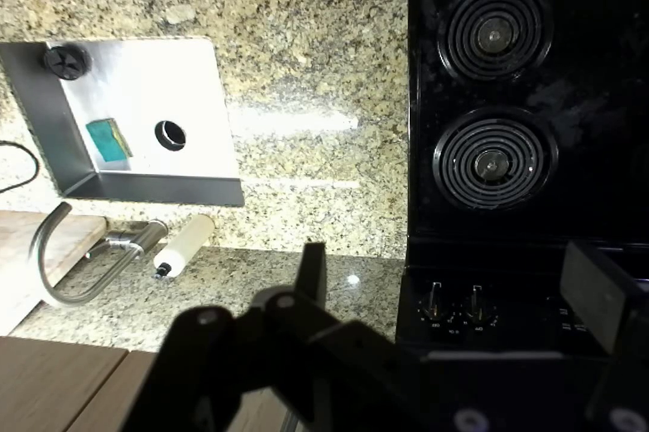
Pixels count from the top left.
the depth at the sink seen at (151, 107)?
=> ~94.5 cm
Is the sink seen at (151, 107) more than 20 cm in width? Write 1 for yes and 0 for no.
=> 1
